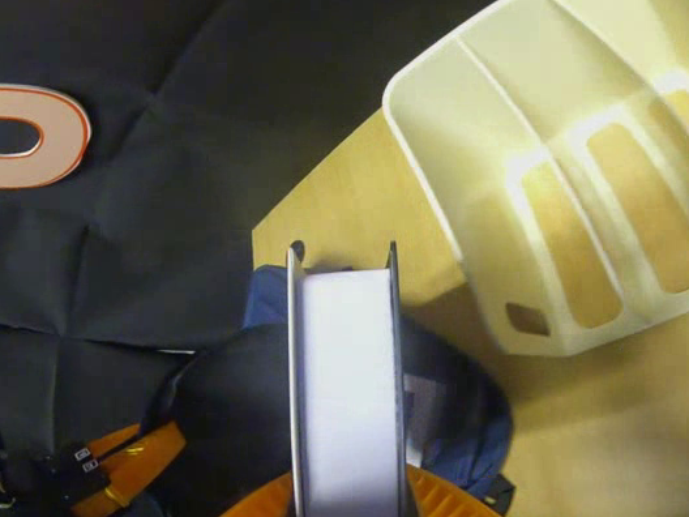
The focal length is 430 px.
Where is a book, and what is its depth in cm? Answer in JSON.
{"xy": [347, 439], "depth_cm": 11.5}
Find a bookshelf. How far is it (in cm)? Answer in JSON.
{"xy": [643, 139], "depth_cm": 28.0}
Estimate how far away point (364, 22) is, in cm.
37.1
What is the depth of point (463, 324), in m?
0.446
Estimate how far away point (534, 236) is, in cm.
38.4
